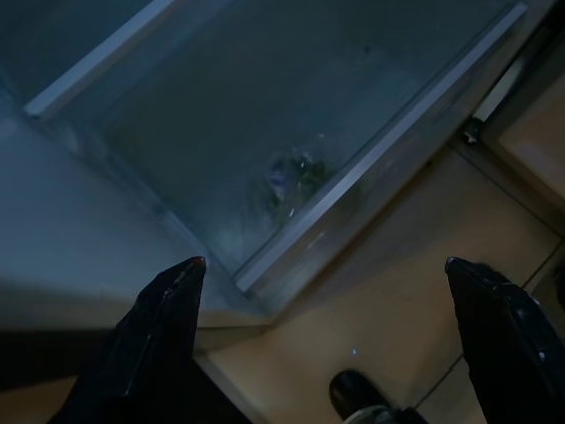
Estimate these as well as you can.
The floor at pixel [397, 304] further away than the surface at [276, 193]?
yep

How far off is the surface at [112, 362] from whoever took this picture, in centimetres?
Its depth is about 6.8 cm.

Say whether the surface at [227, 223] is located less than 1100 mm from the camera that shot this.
yep

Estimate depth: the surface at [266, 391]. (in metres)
It's roughly 0.634 m from the lens.

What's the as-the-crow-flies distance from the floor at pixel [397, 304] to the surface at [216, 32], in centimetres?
I get 48.8 cm.

